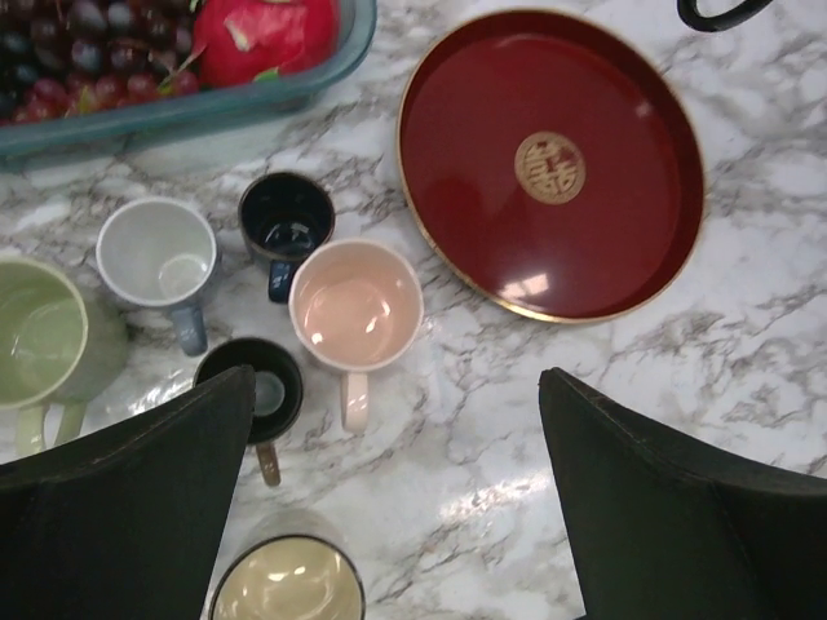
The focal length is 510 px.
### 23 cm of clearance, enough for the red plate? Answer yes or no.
No

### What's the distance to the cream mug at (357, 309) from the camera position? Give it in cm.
Approximately 41.5 cm

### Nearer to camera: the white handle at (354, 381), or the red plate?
The white handle

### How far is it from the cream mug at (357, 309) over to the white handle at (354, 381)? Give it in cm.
Approximately 9.9 cm

